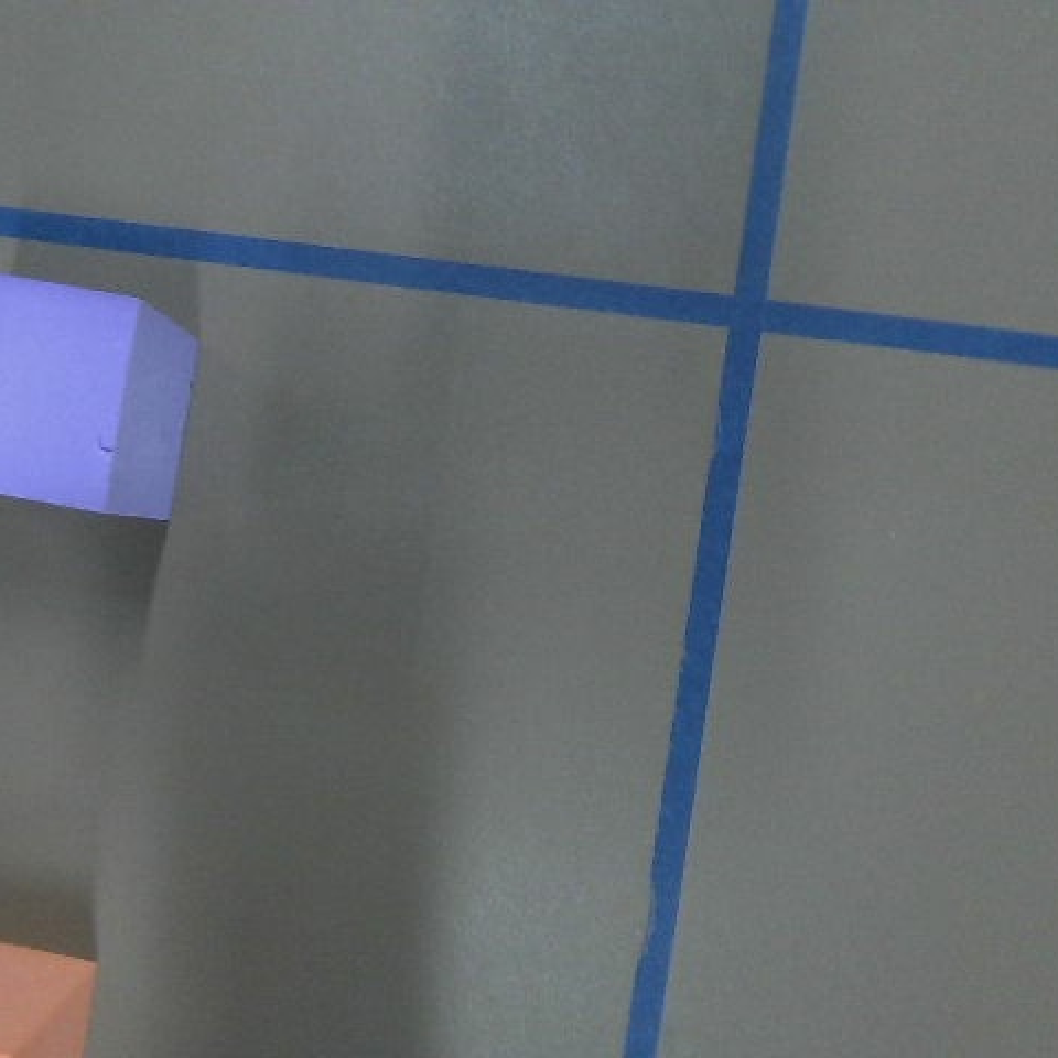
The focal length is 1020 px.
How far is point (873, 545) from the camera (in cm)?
32.8
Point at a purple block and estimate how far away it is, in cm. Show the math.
Position in the image: (54, 386)
Endpoints: (31, 500), (69, 287)
Size in pixels = √((69 − 31)² + (500 − 287)²) = 216 px
Physical size ≈ 6.0 cm
Depth = focal length × physical size / size in pixels = 1020 × 6.0 / 216 = 28.3 cm
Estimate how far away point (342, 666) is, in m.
0.34
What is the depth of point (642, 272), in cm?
33.9
